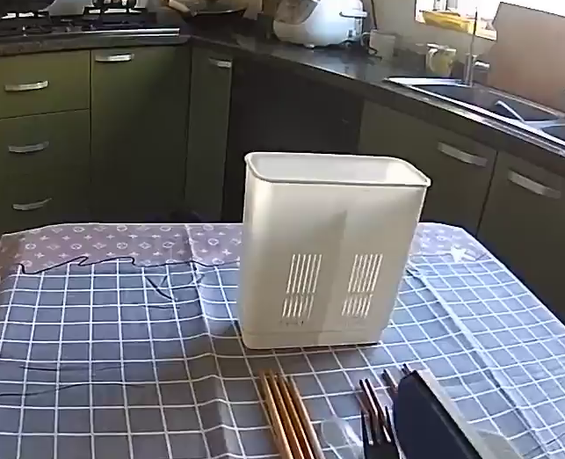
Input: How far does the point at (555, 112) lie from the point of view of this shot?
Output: Around 52.5 in.
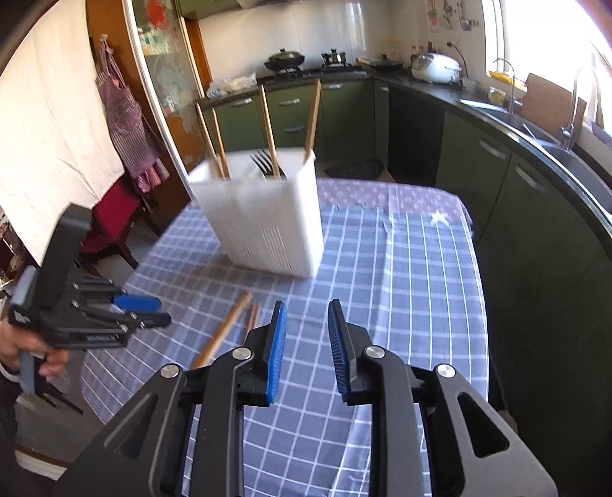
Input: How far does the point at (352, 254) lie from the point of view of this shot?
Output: Around 13.2 in.
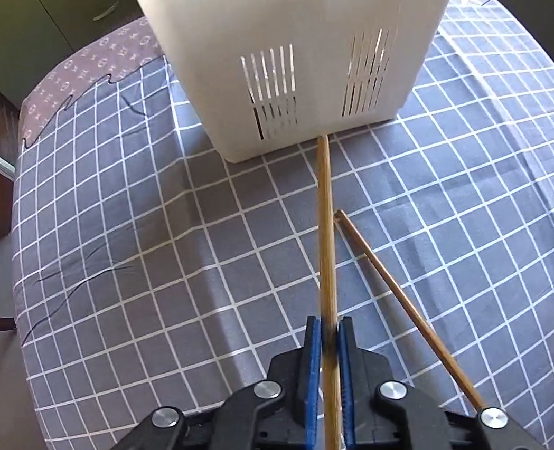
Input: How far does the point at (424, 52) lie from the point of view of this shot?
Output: Around 6.0 in.
